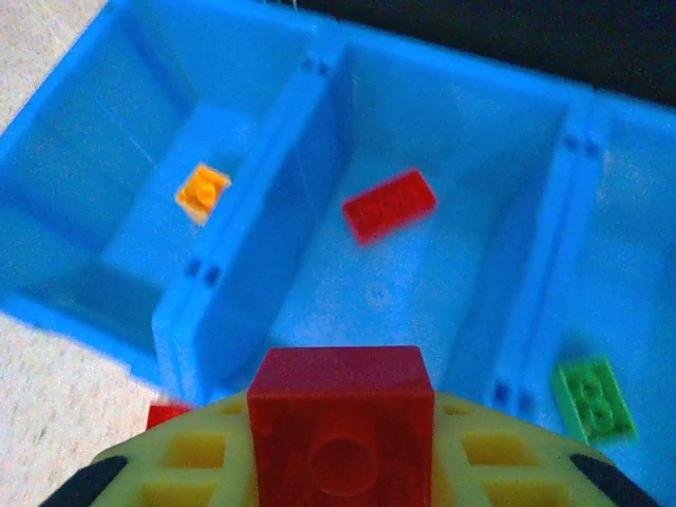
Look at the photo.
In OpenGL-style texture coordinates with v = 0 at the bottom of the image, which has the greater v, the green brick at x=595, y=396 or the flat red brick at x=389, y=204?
the flat red brick
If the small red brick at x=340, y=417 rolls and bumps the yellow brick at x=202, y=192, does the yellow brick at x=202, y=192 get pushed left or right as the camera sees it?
left
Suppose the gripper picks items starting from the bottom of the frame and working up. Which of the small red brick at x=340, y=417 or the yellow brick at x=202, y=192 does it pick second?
the yellow brick
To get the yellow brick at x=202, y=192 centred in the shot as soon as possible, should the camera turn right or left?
left
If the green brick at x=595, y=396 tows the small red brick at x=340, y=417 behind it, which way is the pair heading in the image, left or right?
right
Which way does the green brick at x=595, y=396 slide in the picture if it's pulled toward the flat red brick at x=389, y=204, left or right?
left
